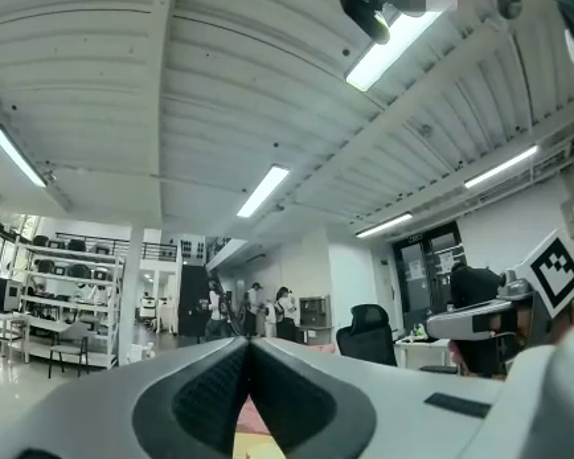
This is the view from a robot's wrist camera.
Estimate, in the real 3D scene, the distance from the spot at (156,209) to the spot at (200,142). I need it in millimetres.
About 1649 mm, straight-line.
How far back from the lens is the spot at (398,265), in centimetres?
I'd estimate 506.1 cm.
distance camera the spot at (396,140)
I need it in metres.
Roughly 2.236 m from the viewpoint.
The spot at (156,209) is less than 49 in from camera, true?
No
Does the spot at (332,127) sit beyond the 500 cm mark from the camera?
No
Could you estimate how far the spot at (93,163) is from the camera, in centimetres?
Looks like 182.3 cm.
